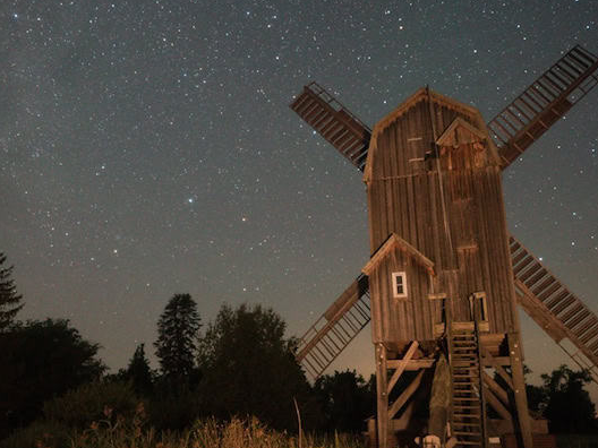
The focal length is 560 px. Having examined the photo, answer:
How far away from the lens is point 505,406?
58.2 feet

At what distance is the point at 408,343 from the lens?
734 inches

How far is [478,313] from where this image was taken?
699 inches

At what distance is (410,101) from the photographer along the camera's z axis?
20.2m

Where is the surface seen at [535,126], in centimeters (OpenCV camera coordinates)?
(886, -372, 2162)

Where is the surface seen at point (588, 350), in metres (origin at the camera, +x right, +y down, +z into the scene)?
(9.35, 4.07, 19.03)

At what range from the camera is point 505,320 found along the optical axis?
57.9ft

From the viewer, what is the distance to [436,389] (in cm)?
1716

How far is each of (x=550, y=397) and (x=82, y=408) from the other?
127 ft

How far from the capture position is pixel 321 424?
3199 cm

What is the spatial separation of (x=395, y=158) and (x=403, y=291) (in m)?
4.63

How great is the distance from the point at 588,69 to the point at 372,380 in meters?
24.0

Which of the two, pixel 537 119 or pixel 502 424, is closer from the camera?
pixel 502 424

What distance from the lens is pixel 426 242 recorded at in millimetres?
18720

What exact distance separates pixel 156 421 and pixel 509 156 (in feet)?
58.1

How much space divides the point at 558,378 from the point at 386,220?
35678 mm

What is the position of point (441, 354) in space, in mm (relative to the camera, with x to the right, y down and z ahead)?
(4454, 4113, 18176)

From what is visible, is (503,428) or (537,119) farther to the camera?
(537,119)

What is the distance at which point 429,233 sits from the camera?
61.6 ft

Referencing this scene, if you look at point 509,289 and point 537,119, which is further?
point 537,119

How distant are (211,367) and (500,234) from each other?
15666 millimetres
